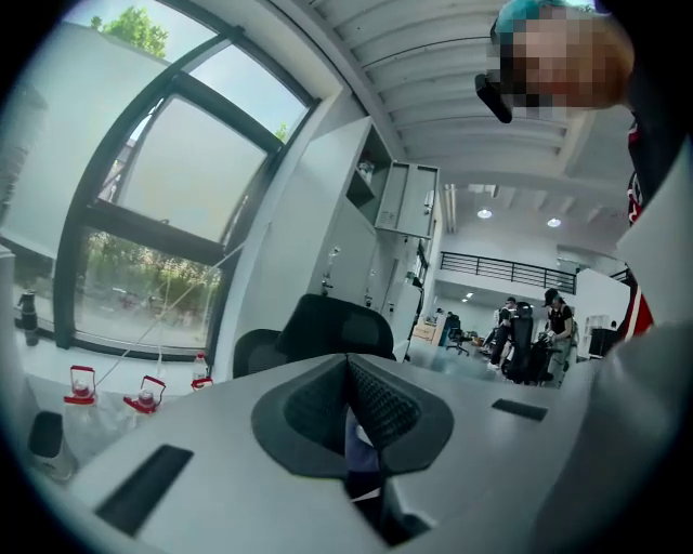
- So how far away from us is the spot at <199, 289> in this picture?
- about 84.3 cm
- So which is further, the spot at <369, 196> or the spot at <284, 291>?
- the spot at <369, 196>
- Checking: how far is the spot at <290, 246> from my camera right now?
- about 58.9 cm
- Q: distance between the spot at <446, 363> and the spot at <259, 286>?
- about 379.0 cm
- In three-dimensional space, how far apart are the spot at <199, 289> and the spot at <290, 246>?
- about 80.3 cm
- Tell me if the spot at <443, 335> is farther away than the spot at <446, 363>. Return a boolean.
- true
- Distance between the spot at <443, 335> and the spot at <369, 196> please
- about 515.4 cm
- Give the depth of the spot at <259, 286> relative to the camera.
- about 65.3 cm
